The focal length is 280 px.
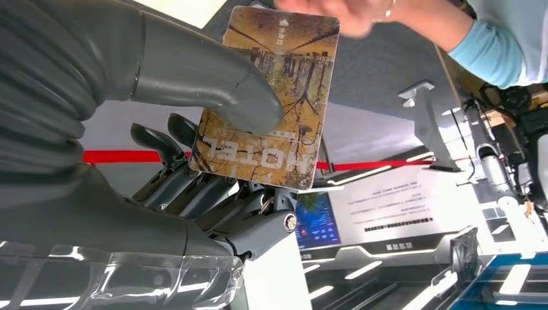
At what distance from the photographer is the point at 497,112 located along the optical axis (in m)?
1.43

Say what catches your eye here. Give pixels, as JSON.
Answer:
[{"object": "hotel room key card", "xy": [302, 90]}]

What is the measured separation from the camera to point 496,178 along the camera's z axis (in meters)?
1.45

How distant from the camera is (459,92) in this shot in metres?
1.61

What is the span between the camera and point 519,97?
1.30 m

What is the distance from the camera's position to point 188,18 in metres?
0.53

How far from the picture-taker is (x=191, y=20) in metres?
0.54

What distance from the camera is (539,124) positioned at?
128.7 centimetres
